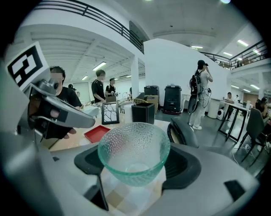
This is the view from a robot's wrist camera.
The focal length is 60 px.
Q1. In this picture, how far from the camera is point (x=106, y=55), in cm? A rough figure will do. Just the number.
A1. 202

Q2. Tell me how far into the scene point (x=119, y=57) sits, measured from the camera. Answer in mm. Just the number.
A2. 2376

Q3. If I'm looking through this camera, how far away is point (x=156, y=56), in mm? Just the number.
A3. 2299

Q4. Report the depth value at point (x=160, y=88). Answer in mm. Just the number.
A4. 2586

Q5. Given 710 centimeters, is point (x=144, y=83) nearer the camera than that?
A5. yes

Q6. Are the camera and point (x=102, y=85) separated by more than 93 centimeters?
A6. yes

